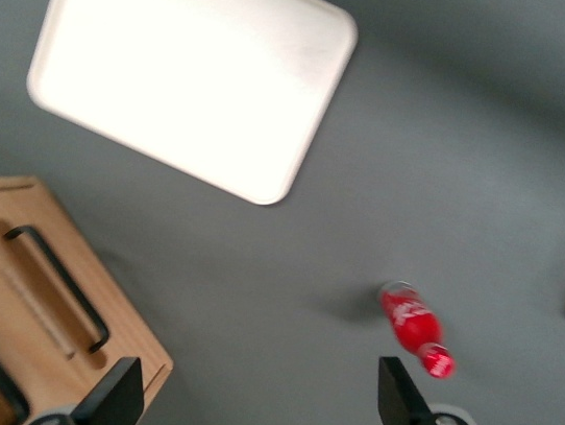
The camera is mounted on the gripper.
Could you estimate how far point <181, 374> is from the camera in cm?
60.9
What depth would a depth sensor at the camera report for point <396, 235> in cm?
56.0
Identify whichever of point <384, 414> and point <465, 320> lies farther from the camera.
point <465, 320>
Estimate depth: point <418, 58>. Give it in cm.
52.6
Can you tell how far point <560, 277> is from the camera in cm?
55.6
Say the depth of point <141, 231>. Give it in cm.
57.8
